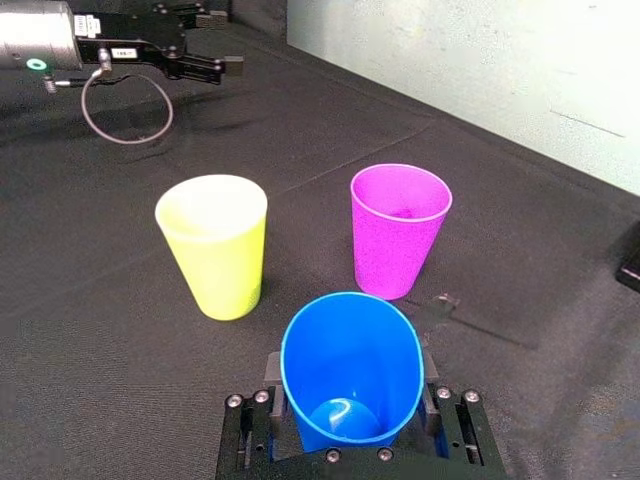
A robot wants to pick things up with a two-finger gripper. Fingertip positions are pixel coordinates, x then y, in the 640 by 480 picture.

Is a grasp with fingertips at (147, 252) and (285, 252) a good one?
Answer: Yes

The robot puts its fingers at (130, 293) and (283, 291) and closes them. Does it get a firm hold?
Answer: No

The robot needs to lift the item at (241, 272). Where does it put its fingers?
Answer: [[148, 254], [285, 231]]

